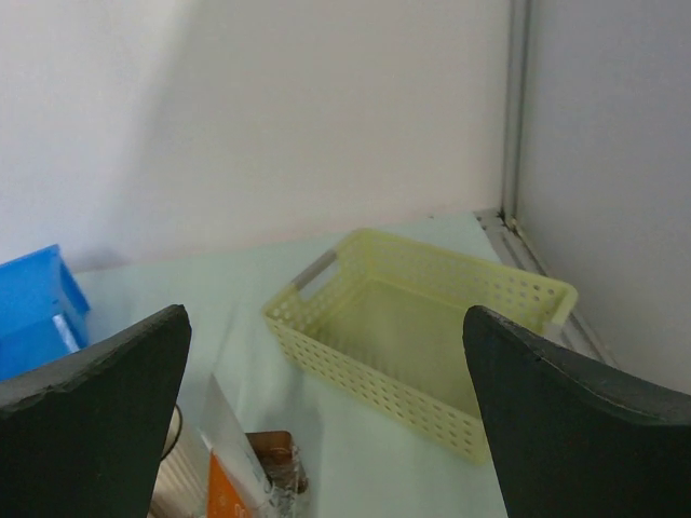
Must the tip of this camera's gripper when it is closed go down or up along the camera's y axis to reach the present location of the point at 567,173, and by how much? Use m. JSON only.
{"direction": "up", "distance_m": 0.129}

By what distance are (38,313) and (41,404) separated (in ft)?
2.523

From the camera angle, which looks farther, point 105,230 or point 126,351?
point 105,230

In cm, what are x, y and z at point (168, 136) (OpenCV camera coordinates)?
(-28.3, -19.6, 73.0)

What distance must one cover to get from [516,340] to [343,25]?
2.134ft

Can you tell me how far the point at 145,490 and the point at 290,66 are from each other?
0.668m

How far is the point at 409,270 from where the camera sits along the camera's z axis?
0.640m

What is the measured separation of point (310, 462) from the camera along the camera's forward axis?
458mm

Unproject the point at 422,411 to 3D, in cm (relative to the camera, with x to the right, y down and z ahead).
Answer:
(7.1, 14.1, 43.0)

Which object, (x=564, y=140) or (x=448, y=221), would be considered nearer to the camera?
(x=564, y=140)

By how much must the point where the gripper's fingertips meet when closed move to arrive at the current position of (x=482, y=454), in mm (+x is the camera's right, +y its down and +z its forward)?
(130, 159, 272)

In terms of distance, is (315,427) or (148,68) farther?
(148,68)

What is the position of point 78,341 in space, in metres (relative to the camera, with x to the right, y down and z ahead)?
(-0.353, 0.109, 0.595)

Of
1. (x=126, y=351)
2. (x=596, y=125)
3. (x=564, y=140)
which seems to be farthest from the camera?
(x=564, y=140)

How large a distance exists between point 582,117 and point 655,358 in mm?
281

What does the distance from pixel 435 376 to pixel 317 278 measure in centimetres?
22.2

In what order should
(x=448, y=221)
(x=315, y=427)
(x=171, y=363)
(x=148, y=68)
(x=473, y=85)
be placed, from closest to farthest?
(x=171, y=363), (x=315, y=427), (x=148, y=68), (x=473, y=85), (x=448, y=221)

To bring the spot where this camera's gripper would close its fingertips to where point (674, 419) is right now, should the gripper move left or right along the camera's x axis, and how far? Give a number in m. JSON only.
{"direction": "right", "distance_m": 0.051}

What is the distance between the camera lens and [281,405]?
20.43 inches

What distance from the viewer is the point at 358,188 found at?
80.4 centimetres

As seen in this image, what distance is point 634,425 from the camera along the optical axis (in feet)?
0.225

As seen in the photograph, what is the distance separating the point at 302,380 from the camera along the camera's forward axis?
543 millimetres

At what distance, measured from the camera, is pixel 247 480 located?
0.339 meters

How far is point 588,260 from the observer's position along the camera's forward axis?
590mm

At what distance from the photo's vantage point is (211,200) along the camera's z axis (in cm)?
79.8

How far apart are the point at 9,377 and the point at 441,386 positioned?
22.87 inches

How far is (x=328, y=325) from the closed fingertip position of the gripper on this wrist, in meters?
0.468
